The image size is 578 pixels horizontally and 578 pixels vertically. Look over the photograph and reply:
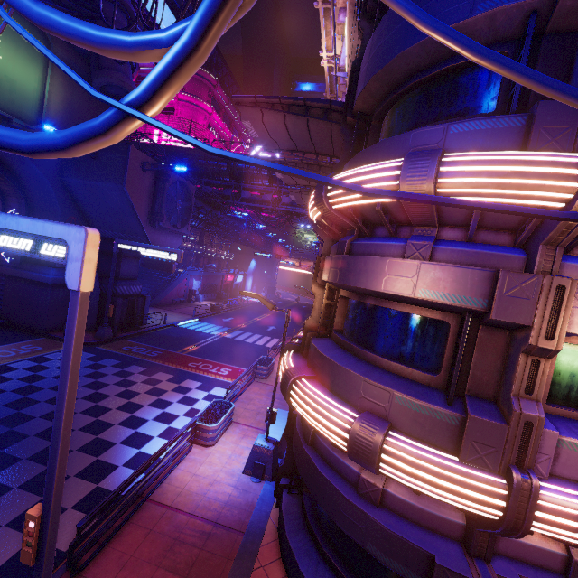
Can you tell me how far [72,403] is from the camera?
4785 mm

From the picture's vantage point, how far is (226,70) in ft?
200

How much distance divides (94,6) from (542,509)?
29599mm

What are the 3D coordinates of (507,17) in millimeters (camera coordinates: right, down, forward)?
(3473, -4321, 4602)

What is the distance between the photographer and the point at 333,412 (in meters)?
5.53

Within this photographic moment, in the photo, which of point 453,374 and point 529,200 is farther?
point 453,374

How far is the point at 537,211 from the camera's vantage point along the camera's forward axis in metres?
1.54

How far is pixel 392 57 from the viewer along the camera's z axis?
591 cm

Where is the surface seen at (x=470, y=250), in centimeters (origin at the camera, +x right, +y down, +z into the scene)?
(314, -66, 498)

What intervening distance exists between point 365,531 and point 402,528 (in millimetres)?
674

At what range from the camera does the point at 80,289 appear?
14.8 feet

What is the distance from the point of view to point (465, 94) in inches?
212

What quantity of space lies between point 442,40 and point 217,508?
35.2 feet

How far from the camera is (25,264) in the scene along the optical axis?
20500 millimetres

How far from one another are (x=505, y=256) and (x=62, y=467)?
26.8 feet

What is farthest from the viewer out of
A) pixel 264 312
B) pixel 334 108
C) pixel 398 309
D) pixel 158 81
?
pixel 264 312

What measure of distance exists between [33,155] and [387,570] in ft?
28.0

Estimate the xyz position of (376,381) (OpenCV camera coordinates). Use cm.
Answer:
(164, 174, 543)

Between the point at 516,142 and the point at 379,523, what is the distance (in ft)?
22.0

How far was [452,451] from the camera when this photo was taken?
15.2ft

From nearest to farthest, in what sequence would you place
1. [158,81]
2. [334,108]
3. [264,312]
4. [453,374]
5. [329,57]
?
1. [158,81]
2. [453,374]
3. [334,108]
4. [329,57]
5. [264,312]

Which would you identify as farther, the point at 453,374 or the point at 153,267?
the point at 153,267

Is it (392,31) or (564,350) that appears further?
(392,31)
